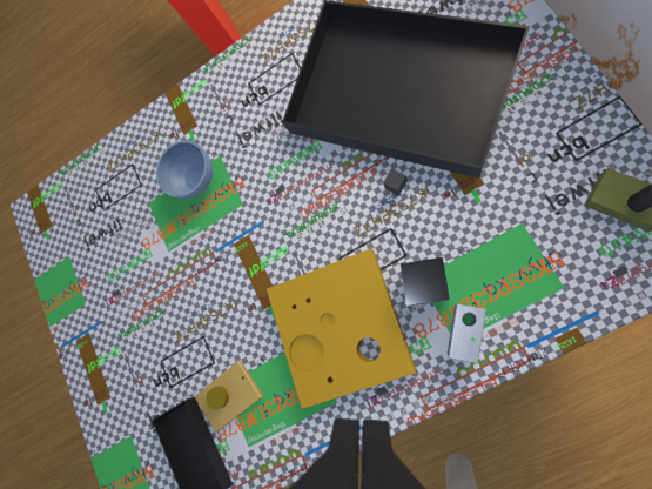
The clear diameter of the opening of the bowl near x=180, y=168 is 83 millimetres.
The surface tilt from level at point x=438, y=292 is 0 deg.
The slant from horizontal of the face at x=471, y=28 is 90 deg.
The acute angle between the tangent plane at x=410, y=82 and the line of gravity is 90 deg.
